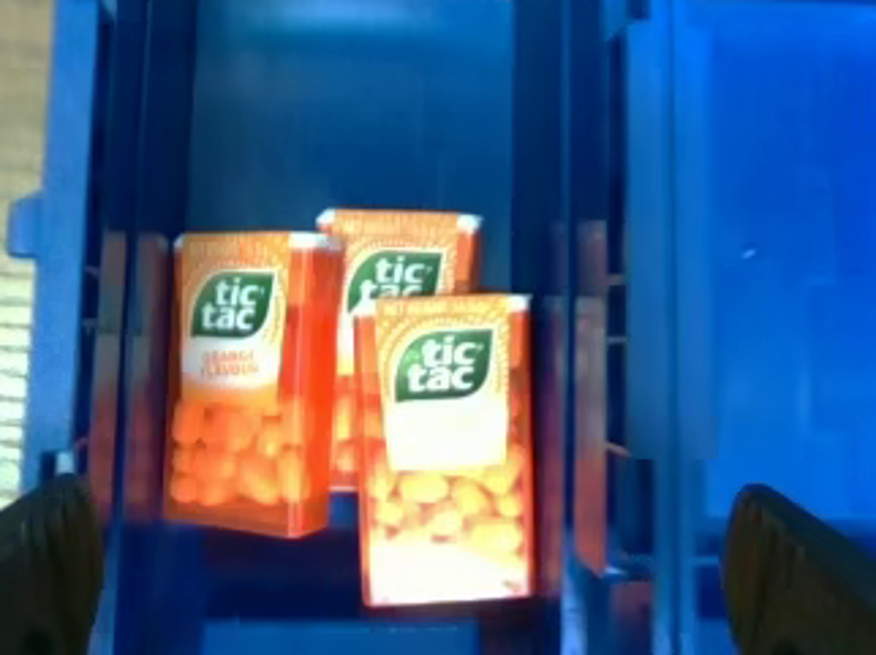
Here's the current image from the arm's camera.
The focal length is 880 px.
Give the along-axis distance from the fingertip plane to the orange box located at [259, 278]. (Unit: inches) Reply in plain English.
The gripper's remaining advance to be level with the orange box located at [259, 278] is 3.1 inches.
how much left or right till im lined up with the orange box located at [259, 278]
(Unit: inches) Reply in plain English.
Measured sideways from the fingers, the position of the orange box located at [259, 278] is 1.3 inches left.
